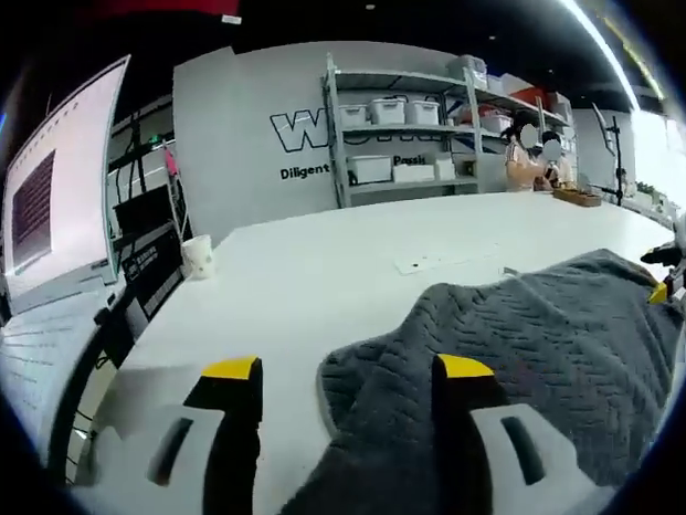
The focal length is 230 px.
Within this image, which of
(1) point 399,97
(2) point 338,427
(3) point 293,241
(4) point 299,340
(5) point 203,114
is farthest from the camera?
(1) point 399,97

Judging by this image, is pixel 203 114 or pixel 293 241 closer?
pixel 293 241

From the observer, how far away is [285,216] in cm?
253.9

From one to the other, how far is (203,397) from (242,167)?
2.592m

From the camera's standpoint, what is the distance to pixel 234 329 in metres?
0.277

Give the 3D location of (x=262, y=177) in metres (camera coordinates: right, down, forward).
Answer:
(-0.875, -0.867, 2.327)

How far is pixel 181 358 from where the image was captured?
22.3 centimetres

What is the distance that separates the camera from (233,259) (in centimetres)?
54.5

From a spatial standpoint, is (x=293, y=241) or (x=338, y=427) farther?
(x=293, y=241)

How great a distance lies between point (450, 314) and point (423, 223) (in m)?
0.430

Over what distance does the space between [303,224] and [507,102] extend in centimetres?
330.2

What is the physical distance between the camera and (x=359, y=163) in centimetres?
211.5

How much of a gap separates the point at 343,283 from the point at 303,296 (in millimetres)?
66

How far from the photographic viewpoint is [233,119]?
2003 millimetres

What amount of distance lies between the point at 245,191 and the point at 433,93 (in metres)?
2.623

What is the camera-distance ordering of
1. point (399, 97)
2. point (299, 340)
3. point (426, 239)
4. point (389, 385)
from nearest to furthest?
1. point (389, 385)
2. point (299, 340)
3. point (426, 239)
4. point (399, 97)

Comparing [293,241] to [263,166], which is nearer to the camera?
[293,241]

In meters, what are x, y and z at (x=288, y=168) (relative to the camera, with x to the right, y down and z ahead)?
(-0.592, -0.969, 2.378)

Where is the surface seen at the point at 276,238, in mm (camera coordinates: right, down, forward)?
(-192, -56, 657)

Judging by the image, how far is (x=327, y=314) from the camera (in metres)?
0.294

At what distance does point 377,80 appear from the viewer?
6.007 ft

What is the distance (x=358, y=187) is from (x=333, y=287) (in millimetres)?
1876

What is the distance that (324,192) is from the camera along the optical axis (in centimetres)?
253.5
